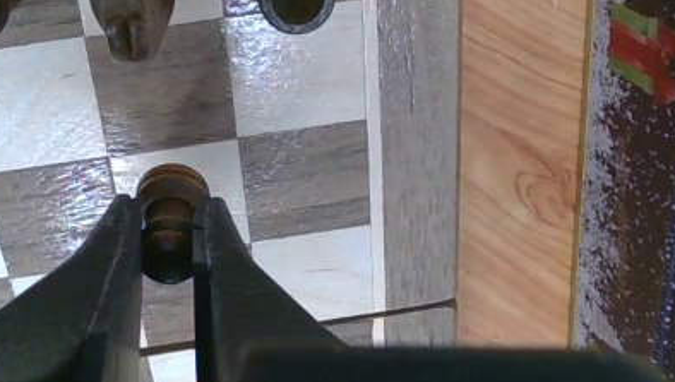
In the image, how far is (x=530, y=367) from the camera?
0.036m

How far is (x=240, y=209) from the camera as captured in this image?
18.2 centimetres

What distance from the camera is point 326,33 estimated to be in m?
0.164

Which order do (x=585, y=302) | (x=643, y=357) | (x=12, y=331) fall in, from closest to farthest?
(x=12, y=331), (x=643, y=357), (x=585, y=302)

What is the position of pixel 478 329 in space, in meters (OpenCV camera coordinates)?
(0.044, 0.044, 0.258)

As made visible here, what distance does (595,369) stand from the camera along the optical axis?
37 millimetres

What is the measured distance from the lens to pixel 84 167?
16.6 centimetres

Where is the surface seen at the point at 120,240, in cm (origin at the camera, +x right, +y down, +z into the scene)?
(-3.4, 0.8, 11.2)

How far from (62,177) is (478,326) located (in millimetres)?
149

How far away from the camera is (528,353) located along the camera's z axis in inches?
1.45

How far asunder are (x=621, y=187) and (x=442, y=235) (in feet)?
0.168

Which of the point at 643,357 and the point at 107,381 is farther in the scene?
the point at 643,357

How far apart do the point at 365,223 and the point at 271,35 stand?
5.7cm

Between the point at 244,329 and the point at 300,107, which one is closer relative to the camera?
the point at 244,329

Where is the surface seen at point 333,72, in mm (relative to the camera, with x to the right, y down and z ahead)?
(-1, -27, 169)

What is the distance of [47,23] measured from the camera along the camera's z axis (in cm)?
14.7

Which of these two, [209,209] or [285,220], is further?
[285,220]

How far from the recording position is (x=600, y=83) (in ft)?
0.689

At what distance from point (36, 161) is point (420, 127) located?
91mm

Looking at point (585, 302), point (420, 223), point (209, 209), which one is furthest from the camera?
point (585, 302)

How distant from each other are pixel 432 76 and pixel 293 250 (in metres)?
0.056

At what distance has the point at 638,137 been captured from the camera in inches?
7.83

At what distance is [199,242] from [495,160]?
12.1cm
